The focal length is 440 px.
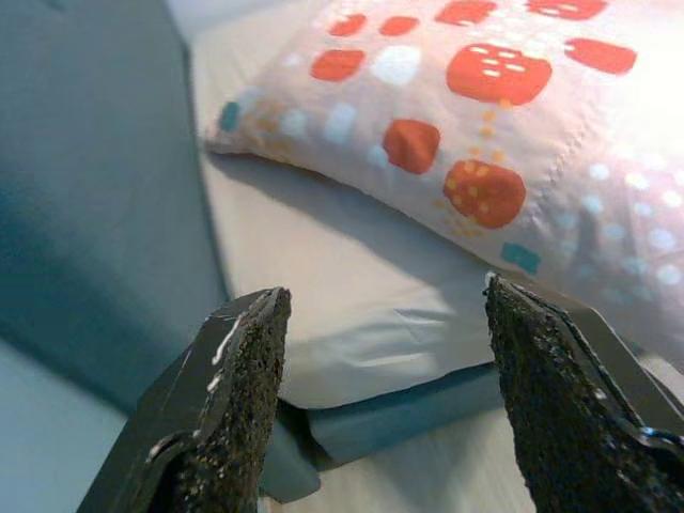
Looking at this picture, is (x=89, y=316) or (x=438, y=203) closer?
(x=89, y=316)

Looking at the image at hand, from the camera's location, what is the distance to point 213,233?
0.556 meters

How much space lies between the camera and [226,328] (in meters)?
0.079

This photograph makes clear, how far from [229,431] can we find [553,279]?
36.4cm

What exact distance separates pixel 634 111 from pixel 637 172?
6.0 cm

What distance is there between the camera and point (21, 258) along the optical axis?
0.853 feet

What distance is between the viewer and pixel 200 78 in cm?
80.5

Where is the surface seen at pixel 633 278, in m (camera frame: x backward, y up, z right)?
(-0.320, -0.015, 0.212)

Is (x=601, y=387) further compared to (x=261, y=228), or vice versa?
(x=261, y=228)

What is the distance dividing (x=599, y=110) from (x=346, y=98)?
0.783 feet

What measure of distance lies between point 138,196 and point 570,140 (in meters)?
0.356

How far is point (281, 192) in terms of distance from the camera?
0.609 m

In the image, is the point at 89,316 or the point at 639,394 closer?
the point at 639,394

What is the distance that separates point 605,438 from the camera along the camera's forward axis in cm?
6.2

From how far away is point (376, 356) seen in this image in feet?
1.613

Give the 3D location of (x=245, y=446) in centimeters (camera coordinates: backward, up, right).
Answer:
(-7.5, -3.2, -1.7)

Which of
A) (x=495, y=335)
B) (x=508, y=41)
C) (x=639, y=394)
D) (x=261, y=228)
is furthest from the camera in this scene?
(x=261, y=228)

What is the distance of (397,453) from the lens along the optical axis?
2.574ft

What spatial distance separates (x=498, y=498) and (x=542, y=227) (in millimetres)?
548

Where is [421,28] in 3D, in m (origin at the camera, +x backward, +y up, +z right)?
(-0.463, 0.244, 0.083)

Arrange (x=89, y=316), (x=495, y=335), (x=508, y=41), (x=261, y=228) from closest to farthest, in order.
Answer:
1. (x=495, y=335)
2. (x=89, y=316)
3. (x=508, y=41)
4. (x=261, y=228)

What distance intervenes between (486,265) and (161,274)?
1.019 ft

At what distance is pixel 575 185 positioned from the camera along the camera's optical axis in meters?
0.337
